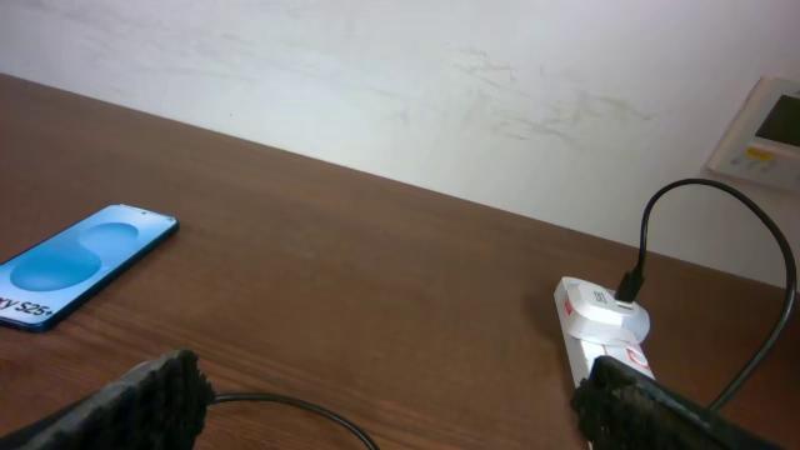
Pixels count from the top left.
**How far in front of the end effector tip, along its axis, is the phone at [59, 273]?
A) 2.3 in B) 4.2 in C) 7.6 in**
C

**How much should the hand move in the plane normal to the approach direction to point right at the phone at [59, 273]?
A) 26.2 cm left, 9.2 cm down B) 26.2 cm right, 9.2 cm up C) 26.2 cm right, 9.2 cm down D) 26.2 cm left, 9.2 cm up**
A

